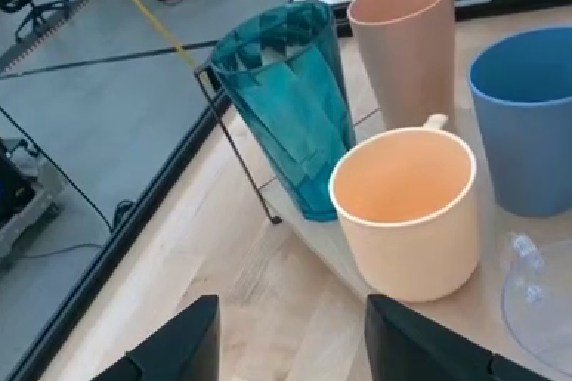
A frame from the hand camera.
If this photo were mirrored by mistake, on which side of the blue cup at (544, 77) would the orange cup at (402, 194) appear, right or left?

Right.

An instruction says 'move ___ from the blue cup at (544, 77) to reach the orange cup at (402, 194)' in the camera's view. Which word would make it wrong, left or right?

Right.

